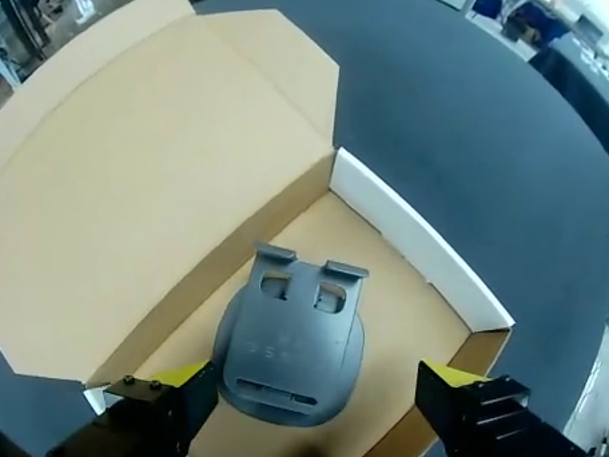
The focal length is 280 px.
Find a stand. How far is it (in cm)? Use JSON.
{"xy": [287, 348], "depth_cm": 14.6}
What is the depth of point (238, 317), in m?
0.150
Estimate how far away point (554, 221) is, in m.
0.200
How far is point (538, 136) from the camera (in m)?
0.229
